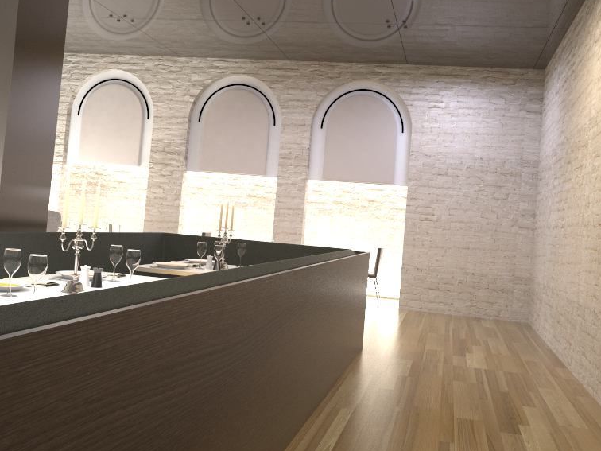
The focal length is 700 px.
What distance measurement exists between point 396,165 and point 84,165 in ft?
20.8

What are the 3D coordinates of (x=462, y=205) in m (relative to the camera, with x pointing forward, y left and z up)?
(10.89, -2.51, 0.31)

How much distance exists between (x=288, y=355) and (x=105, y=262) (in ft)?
9.92

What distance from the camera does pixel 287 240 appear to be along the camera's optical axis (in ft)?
37.6

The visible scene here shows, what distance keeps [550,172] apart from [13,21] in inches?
269

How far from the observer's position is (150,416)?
6.65ft

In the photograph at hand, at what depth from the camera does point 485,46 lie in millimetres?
9621

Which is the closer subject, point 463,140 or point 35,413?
point 35,413

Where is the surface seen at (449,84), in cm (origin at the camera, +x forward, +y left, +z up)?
(1094, -234, 221)

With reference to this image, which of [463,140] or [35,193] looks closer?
[35,193]

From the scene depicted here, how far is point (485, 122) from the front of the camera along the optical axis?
35.5ft

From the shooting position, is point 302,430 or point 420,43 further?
point 420,43

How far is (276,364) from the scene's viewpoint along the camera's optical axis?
351 cm

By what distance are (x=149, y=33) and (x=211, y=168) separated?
8.19 feet

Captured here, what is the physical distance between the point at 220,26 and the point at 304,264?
606cm

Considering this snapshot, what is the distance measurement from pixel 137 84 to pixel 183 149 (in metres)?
1.48

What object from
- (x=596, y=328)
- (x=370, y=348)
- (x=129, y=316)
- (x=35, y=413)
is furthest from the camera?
(x=370, y=348)

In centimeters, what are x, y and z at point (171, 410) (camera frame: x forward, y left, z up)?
(218, 39, -56)

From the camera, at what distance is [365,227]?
41.6 ft

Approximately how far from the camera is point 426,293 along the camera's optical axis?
36.1 ft

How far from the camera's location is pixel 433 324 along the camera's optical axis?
31.6 ft

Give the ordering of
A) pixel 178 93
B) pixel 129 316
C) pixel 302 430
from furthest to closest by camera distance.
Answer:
pixel 178 93 > pixel 302 430 > pixel 129 316

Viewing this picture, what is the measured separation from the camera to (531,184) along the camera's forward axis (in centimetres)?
1068
